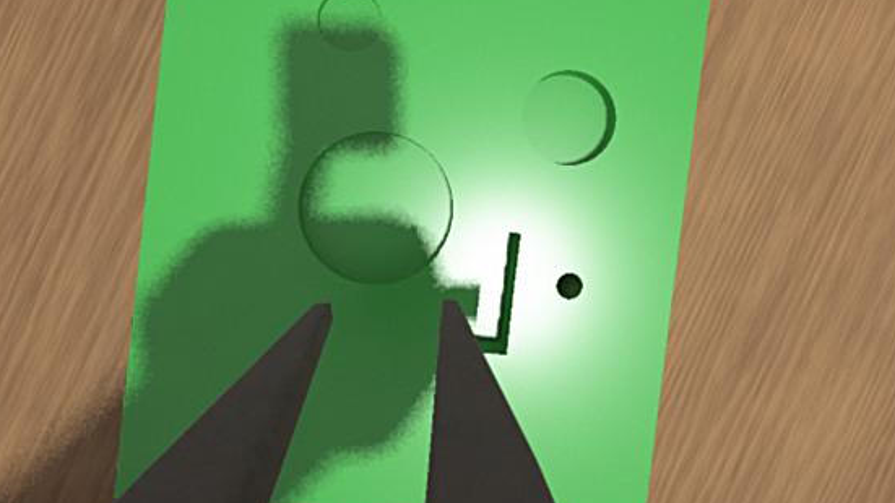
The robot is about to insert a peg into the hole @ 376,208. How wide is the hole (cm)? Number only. 4.8
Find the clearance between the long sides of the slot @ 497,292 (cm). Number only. 1.1
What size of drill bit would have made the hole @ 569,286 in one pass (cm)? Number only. 0.9
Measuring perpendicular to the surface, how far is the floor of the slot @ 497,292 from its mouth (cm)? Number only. 1.6
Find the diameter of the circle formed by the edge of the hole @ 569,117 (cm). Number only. 3.0
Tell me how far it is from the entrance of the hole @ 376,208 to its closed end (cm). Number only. 0.6
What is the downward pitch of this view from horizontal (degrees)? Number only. 84
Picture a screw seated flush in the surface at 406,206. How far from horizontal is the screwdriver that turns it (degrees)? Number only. 90
